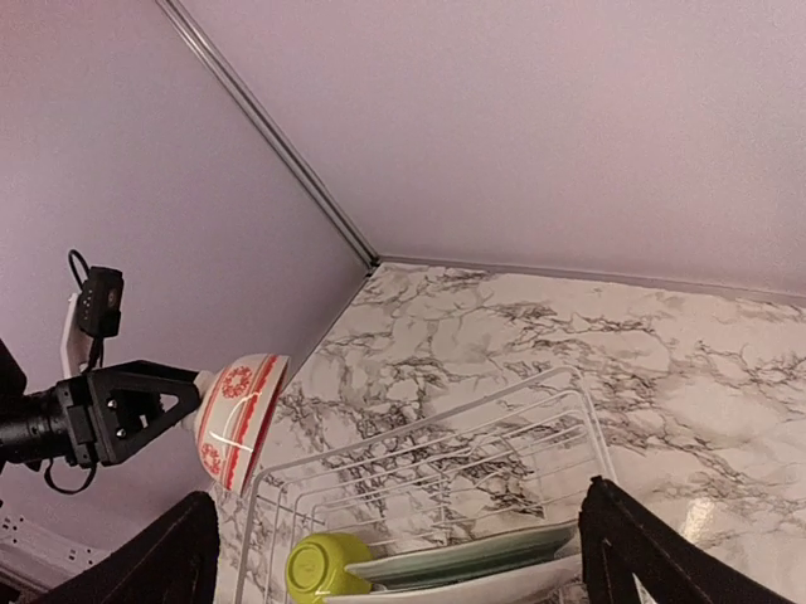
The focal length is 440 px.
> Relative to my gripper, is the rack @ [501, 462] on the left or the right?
Right
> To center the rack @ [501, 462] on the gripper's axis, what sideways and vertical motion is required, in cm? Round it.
Right by 13 cm; down by 28 cm
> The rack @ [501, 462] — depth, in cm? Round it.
47 cm
